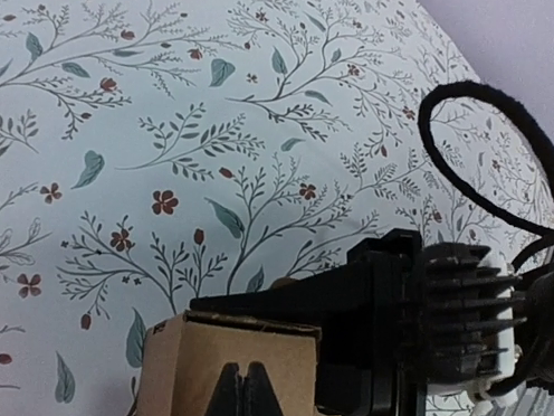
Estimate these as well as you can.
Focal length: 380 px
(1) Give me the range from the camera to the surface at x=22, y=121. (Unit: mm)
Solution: Approx. 195 millimetres
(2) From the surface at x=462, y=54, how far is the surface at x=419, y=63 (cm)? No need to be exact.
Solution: Approx. 22 centimetres
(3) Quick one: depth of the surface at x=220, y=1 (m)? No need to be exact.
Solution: Approx. 0.32 metres
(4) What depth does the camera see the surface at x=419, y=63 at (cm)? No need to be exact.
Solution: Approx. 44 centimetres
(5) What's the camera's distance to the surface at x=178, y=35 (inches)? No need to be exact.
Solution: Approx. 11 inches
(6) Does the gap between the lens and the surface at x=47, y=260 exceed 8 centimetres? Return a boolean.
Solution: True
